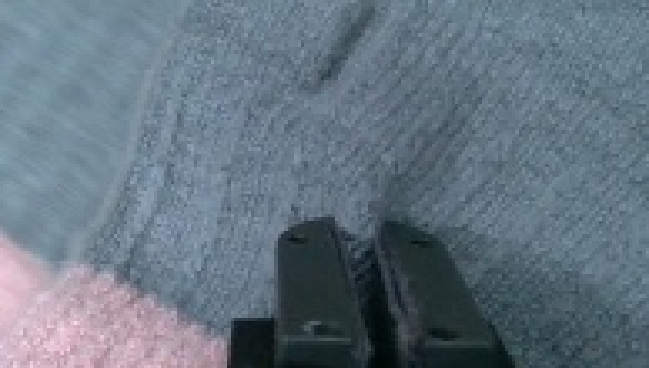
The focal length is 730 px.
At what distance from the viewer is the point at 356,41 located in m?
0.126

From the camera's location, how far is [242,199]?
0.378 feet

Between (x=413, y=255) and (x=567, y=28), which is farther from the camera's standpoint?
(x=567, y=28)

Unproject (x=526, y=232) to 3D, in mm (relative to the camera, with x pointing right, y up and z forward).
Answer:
(28, -7, 104)

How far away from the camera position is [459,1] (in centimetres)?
12.1

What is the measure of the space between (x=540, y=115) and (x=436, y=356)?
0.170 feet

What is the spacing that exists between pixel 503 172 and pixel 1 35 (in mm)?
120

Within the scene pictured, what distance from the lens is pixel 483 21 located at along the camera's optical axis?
0.119 m

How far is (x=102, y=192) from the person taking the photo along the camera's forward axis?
149mm

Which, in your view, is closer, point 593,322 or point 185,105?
point 593,322

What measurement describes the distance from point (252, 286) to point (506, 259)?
37mm

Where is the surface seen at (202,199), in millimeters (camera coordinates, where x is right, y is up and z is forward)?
(-20, -3, 119)

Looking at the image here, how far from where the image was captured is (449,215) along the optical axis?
10.8cm

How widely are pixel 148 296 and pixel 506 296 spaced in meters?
0.054

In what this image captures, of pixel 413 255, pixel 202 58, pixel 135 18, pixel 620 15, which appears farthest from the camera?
pixel 135 18

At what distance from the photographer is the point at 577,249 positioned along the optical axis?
4.03 inches

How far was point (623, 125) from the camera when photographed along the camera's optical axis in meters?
0.107
